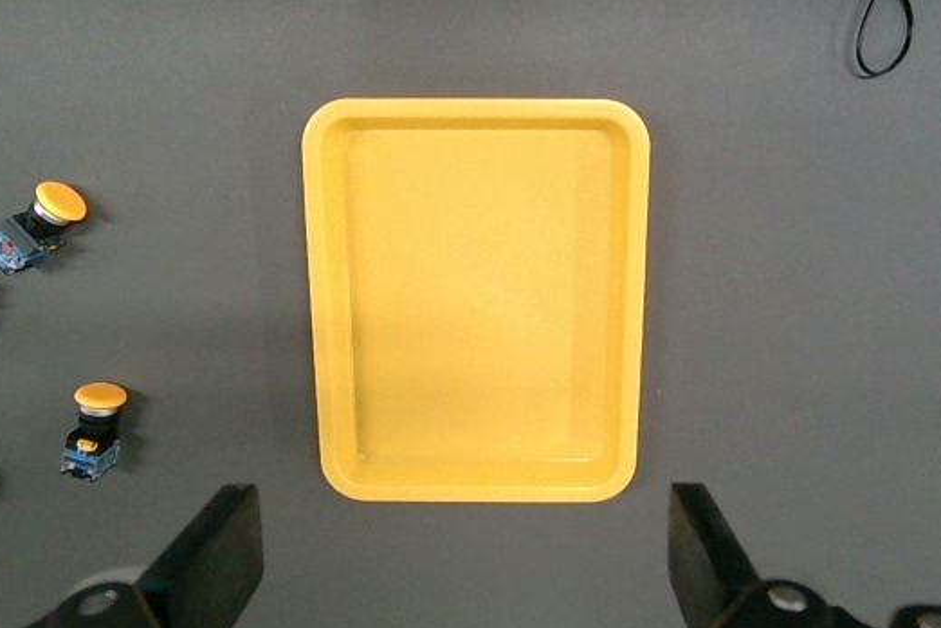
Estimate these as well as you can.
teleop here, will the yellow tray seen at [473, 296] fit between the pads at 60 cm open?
Yes.
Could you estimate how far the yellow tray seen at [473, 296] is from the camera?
Roughly 583 mm.
